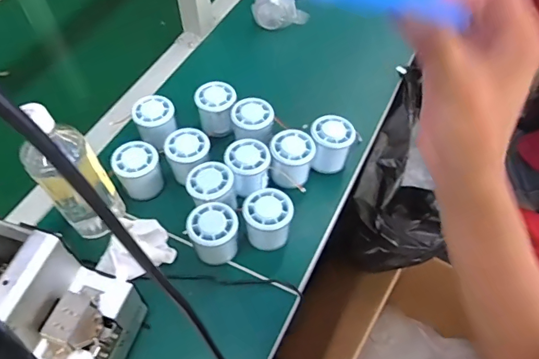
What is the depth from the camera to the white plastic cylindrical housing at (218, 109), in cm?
59.6
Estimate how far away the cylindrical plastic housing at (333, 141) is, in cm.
55.9
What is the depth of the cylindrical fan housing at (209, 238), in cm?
49.6
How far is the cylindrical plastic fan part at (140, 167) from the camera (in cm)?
55.0
